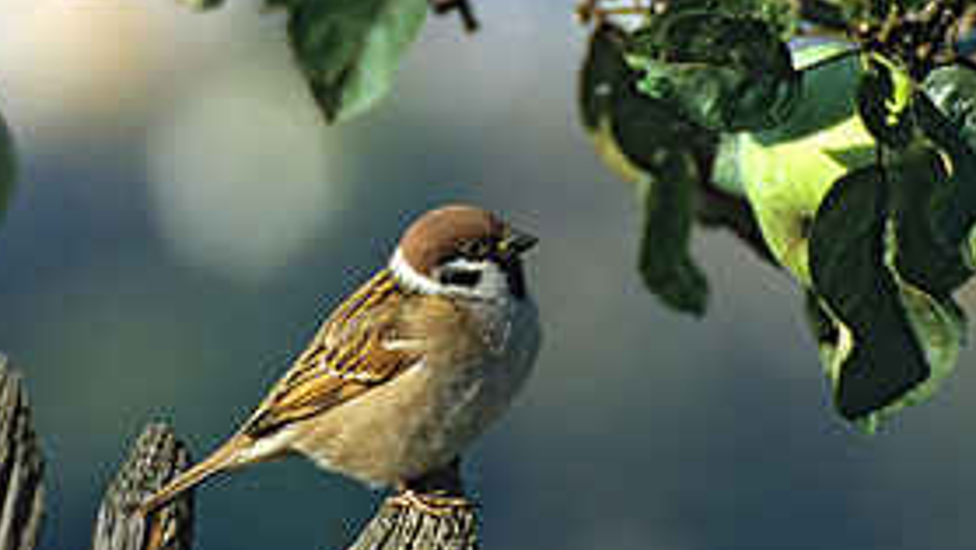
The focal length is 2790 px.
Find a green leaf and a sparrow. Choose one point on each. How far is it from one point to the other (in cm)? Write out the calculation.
Green leaf: at (876, 306), depth ≈ 70.0 cm
Sparrow: at (400, 366), depth ≈ 74.7 cm
Difference across the image ≈ 12.2 cm
Depth difference = 74.7 - 70.0 = 4.7 cm
Straight-line distance = √(difference across the image² + depth difference²) = √(12.2² + 4.7²) = 13.1 cm
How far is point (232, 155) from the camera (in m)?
0.946
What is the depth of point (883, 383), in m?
0.700
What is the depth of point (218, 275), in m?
0.926
